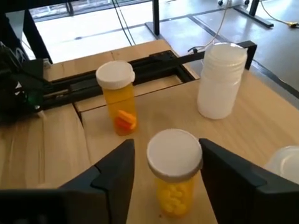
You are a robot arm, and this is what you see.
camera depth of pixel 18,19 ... 73 cm
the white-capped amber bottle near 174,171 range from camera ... 9 cm
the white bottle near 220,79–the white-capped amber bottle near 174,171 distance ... 10 cm
